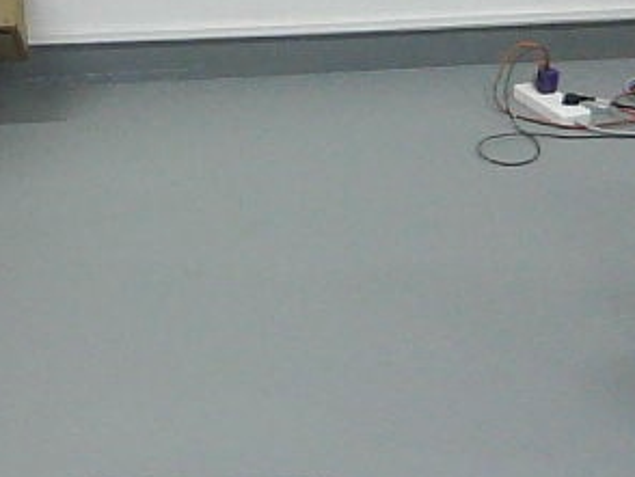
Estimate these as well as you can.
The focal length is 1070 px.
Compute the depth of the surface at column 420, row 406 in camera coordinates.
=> Approx. 1.60 m.
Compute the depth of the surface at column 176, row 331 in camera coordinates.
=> Approx. 1.76 m.
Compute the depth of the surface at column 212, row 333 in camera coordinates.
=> Approx. 1.75 m.
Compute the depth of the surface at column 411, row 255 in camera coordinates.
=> Approx. 1.99 m.
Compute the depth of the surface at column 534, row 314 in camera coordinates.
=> Approx. 1.84 m.
